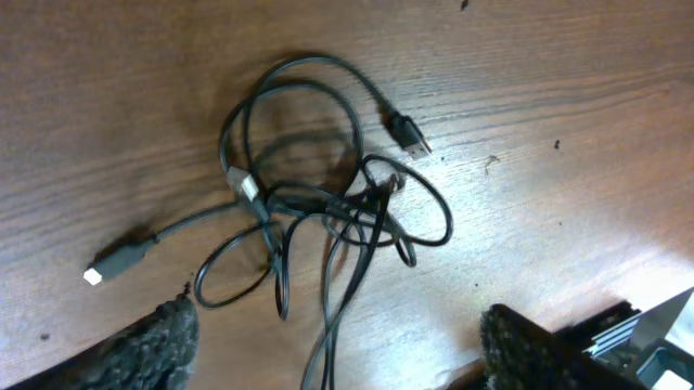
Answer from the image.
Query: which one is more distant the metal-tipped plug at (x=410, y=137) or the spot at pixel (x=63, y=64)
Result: metal-tipped plug at (x=410, y=137)
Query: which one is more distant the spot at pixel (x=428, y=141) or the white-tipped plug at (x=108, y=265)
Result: spot at pixel (x=428, y=141)
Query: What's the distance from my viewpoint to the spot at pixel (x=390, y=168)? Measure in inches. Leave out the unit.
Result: 8.9
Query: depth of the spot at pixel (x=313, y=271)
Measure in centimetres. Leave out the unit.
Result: 23.9
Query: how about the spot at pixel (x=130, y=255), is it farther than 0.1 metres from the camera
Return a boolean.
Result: True
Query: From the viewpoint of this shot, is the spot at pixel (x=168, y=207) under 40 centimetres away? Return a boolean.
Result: True
